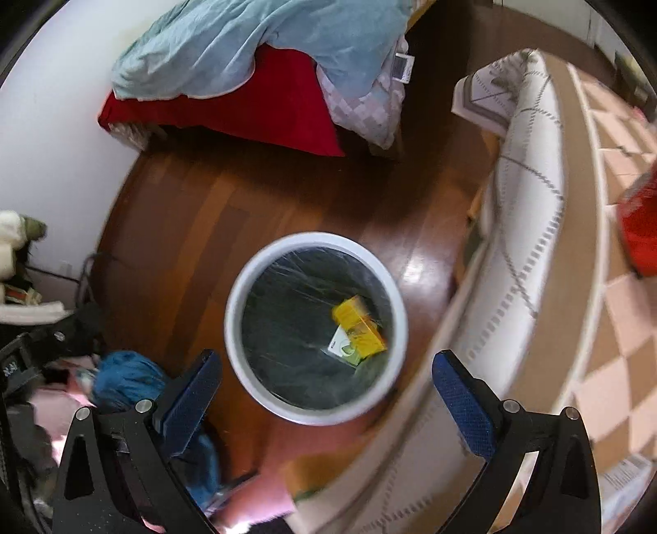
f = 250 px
**Question:** Is the camera closer to the white bin at (236, 296) than to point (424, 94)?
**Answer:** yes

**Question:** Is the camera closer to the wooden floor at (197, 222) than to the white-green box at (343, 349)?
**Answer:** no

**Question:** Is the camera closer to the yellow box at (359, 327) than to point (386, 264)?
**Answer:** yes

**Question:** Is the camera closer to point (255, 295) than to point (449, 79)?
**Answer:** yes

**Question:** Is the camera closer to point (265, 76) than to point (278, 176)?
**Answer:** yes

**Question:** Where along the depth axis is point (258, 428), counting from the camera in inches?
**Answer:** The camera depth at point (258, 428) is 23.6 in.

